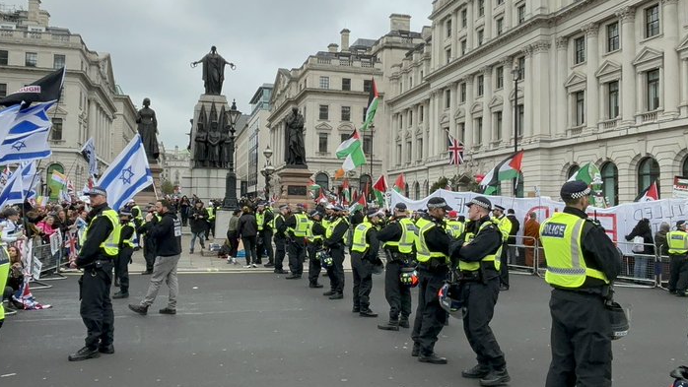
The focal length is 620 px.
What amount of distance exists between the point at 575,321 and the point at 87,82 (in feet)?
249

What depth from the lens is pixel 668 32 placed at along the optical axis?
35.5 m

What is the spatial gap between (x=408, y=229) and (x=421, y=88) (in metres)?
59.3

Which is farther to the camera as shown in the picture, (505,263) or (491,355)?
(505,263)

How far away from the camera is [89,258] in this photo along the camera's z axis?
7176mm

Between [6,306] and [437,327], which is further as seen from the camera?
[6,306]

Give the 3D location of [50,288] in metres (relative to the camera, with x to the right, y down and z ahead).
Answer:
(-6.39, 2.06, 13.24)

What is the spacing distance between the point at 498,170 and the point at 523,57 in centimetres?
2465

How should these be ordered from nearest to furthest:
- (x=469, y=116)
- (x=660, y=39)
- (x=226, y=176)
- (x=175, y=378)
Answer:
(x=175, y=378) → (x=226, y=176) → (x=660, y=39) → (x=469, y=116)

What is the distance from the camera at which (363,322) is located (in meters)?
9.79

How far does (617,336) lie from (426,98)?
62499 mm

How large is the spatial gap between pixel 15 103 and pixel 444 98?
5385 cm

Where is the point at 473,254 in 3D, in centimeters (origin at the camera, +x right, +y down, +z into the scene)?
(132, 63, 649)

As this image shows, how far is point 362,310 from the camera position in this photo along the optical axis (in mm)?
10483

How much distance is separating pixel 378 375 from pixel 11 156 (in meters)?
7.53

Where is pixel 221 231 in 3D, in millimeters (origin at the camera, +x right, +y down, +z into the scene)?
(-5227, 1630, 26169)

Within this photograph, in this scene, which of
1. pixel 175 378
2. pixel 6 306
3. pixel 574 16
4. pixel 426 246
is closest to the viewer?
pixel 175 378

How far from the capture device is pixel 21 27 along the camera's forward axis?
7263 centimetres

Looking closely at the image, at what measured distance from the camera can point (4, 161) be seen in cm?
1010

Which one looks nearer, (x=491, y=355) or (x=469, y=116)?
(x=491, y=355)

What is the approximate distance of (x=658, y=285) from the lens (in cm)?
1566

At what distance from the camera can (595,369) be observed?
15.3 feet

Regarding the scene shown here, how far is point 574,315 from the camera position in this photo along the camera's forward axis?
15.6ft
